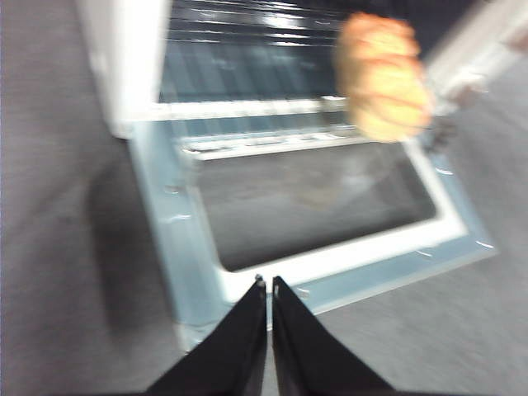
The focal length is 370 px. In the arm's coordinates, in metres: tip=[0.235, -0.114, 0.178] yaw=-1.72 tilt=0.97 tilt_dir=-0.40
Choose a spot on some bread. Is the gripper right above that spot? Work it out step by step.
Bread: pixel (384, 78)
Going straight down, the gripper lands at: (195, 352)
Gap right in the picture ≈ 0.101 m
Gap up in the picture ≈ 0.175 m
Picture right, in the arm's axes = (cos(yaw), sin(yaw)) = (cos(-1.72), sin(-1.72)) = (-0.149, -0.989)
Picture up, in the arm's axes = (-sin(yaw), cos(yaw)) = (0.989, -0.149)
Move = gap right × picture right + gap up × picture up = 0.101 × (-0.149, -0.989) + 0.175 × (0.989, -0.149) = (0.158, -0.126) m
Target = tip + move = (0.235, -0.114) + (0.158, -0.126) = (0.393, -0.240) m
Length of the move = √(0.158² + (-0.126)²) = 0.202 m
Lined up (within 0.02 m)? 0.202 ≥ 0.02, so no
